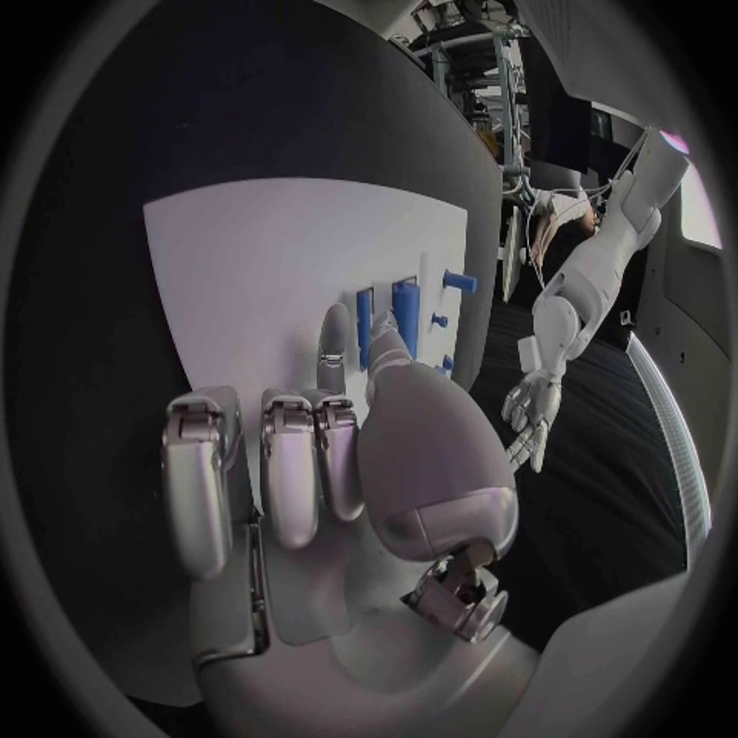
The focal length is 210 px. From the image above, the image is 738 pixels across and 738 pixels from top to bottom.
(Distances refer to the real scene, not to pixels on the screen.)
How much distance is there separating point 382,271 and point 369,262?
17mm

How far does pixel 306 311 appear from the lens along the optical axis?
5.20 inches

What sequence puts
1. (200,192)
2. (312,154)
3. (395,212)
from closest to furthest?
1. (200,192)
2. (312,154)
3. (395,212)

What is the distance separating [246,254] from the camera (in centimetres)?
9.4

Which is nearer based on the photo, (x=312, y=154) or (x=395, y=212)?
(x=312, y=154)

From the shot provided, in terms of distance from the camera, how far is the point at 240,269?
0.09 metres

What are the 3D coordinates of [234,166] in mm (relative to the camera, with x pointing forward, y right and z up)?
(75, -67, 84)

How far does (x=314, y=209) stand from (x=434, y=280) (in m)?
0.17

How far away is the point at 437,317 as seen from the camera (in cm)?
25.2

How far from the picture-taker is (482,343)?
2.102 feet

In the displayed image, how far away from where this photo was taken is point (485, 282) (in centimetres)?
49.2

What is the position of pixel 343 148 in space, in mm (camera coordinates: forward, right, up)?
(116, -14, 127)

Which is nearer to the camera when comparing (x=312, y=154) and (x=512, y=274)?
(x=312, y=154)

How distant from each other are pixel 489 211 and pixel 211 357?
603 mm

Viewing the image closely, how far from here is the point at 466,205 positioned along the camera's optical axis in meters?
0.29

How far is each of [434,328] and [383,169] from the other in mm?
177

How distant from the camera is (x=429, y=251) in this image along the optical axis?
0.731 feet

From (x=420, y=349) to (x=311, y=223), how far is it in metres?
0.18

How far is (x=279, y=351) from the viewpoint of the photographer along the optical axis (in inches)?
4.90

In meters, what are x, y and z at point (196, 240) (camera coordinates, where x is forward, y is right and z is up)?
(0.073, -0.080, 0.049)

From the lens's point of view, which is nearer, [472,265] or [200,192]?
[200,192]

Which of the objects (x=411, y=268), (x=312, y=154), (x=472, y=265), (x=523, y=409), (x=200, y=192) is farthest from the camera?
(x=472, y=265)

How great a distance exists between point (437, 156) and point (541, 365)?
1.013 ft
